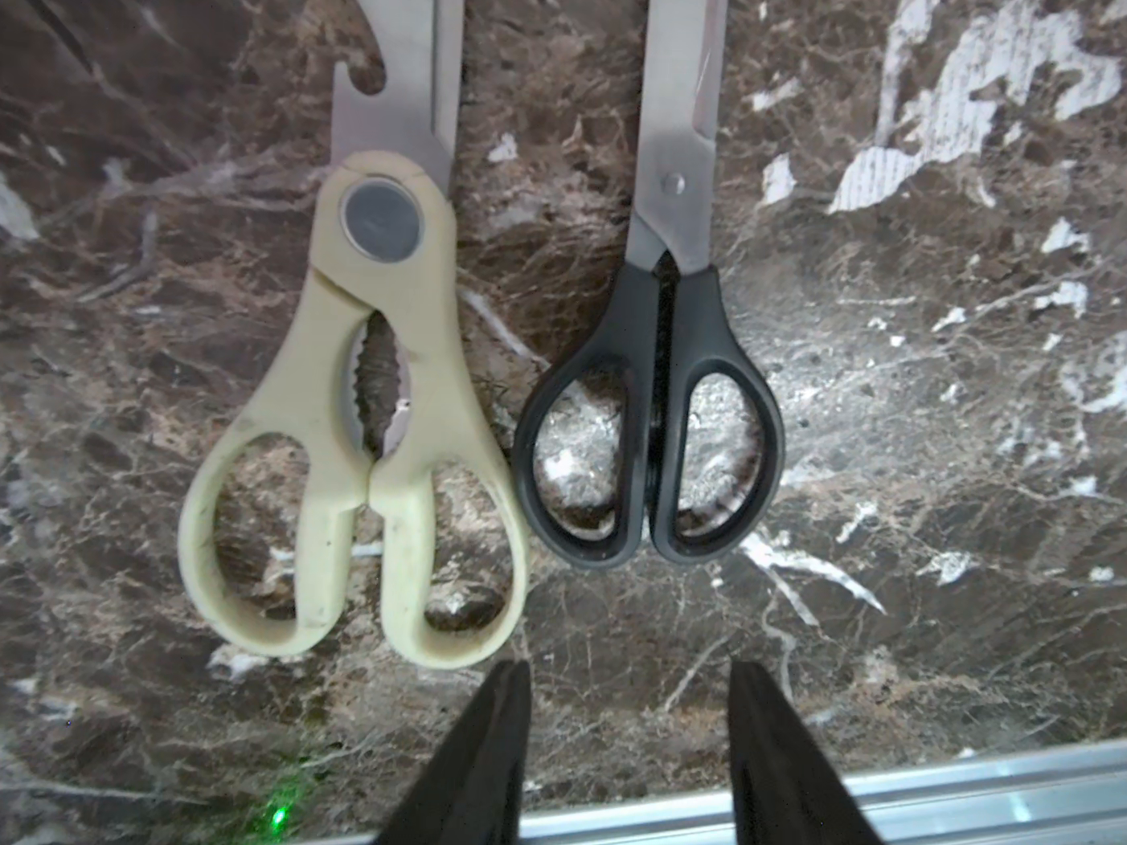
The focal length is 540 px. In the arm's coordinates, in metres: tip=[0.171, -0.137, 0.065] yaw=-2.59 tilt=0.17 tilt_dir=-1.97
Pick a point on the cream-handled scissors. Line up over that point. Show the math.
Cream-handled scissors: at (381, 246)
Where the gripper would land: (603, 521)
Error right in the picture ~ -0.042 m
Error up in the picture ~ 0.067 m
Picture right, in the arm's axes = (cos(yaw), sin(yaw)) = (cos(-2.59), sin(-2.59)) = (-0.852, -0.524)
Picture up, in the arm's axes = (-sin(yaw), cos(yaw)) = (0.524, -0.852)
Move = error right * picture right + error up * picture up = -0.042 * (-0.852, -0.524) + 0.067 * (0.524, -0.852) = (0.071, -0.035) m
New position = tip + move = (0.171, -0.137) + (0.071, -0.035) = (0.242, -0.172) m
Length of the move = sqrt(0.071**2 + (-0.035)**2) = 0.079 m
Lined up already (within 0.02 m)? 0.079 >= 0.02, so no
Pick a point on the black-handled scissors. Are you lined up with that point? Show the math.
Black-handled scissors: at (659, 340)
Where the gripper would land: (603, 521)
Error right in the picture ~ 0.014 m
Error up in the picture ~ 0.045 m
Picture right, in the arm's axes = (cos(yaw), sin(yaw)) = (cos(-2.59), sin(-2.59)) = (-0.852, -0.524)
Picture up, in the arm's axes = (-sin(yaw), cos(yaw)) = (0.524, -0.852)
Move = error right * picture right + error up * picture up = 0.014 * (-0.852, -0.524) + 0.045 * (0.524, -0.852) = (0.012, -0.046) m
New position = tip + move = (0.171, -0.137) + (0.012, -0.046) = (0.183, -0.183) m
Length of the move = sqrt(0.012**2 + (-0.046)**2) = 0.048 m
Lined up (within 0.02 m)? 0.048 >= 0.02, so no
